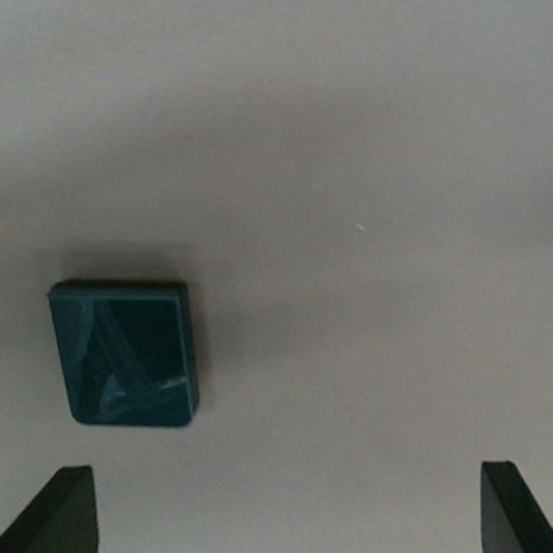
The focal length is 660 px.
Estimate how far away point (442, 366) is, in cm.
35.0
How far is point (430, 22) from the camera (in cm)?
29.1
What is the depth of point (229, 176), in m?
0.325
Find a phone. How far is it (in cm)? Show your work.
Pixel: (122, 352)
Opposite edges: (60, 353), (191, 353)
Span in pixels = 191 − 60 = 131 px
Real span ≈ 7.2 cm
Depth = focal length × real span / span in pixels = 660 × 7.2 / 131 = 36.3 cm
